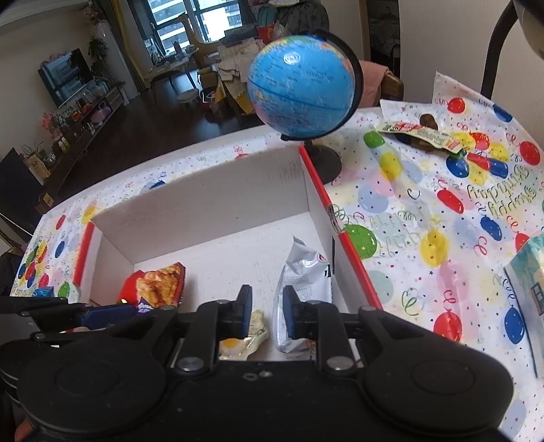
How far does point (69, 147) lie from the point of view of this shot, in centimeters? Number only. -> 224.8
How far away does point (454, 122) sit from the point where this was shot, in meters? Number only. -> 0.365
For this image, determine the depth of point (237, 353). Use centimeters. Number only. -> 21.9
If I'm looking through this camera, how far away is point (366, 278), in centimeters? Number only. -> 16.0
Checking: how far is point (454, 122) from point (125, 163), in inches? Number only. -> 100.3
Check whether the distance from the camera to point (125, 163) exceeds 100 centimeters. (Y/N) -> Y
